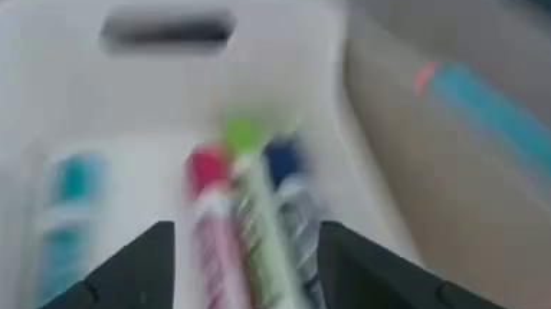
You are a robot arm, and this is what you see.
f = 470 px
**Find: distance between gripper tips and the teal marker seen at x=64, y=224.**
0.117 meters

